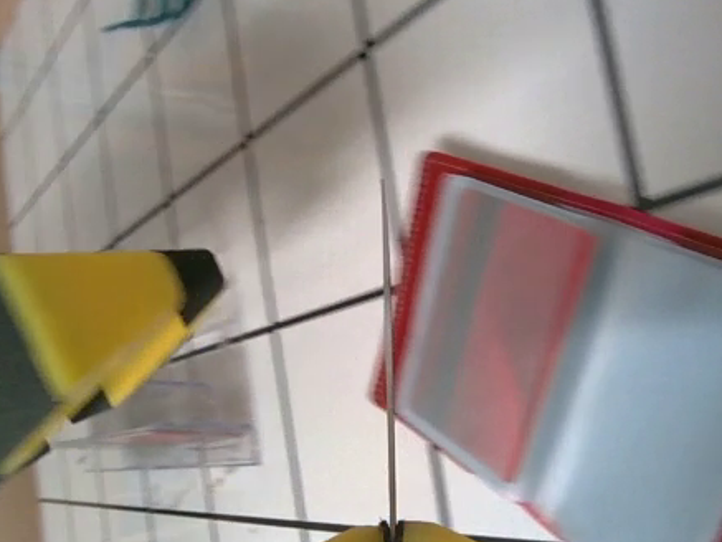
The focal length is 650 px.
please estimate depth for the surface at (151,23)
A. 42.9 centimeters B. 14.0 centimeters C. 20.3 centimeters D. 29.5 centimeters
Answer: A
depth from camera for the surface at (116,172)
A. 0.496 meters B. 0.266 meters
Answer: A
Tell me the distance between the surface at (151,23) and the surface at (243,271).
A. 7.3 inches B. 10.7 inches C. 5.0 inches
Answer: A
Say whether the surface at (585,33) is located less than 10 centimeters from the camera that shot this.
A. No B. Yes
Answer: A
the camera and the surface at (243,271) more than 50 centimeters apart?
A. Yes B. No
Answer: B
